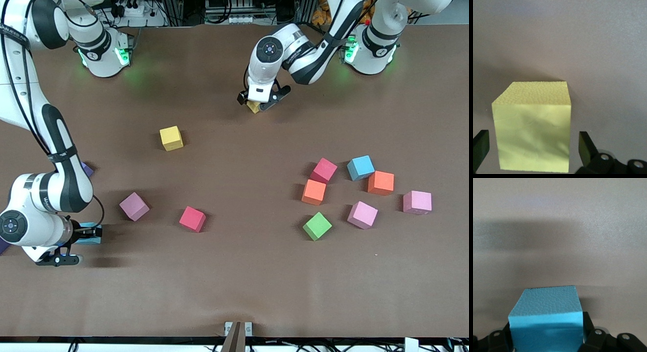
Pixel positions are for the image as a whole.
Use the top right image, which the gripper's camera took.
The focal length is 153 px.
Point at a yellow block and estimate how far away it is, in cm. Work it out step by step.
Location: (533, 126)
Endpoints: (494, 127), (570, 127)
Size in the image = 570 − 494 = 76 px
True size ≈ 5.7 cm
Depth = focal length × true size / size in the image = 153 × 5.7 / 76 = 11.5 cm
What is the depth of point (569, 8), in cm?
13.7
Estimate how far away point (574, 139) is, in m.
0.194
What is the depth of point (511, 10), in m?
0.143
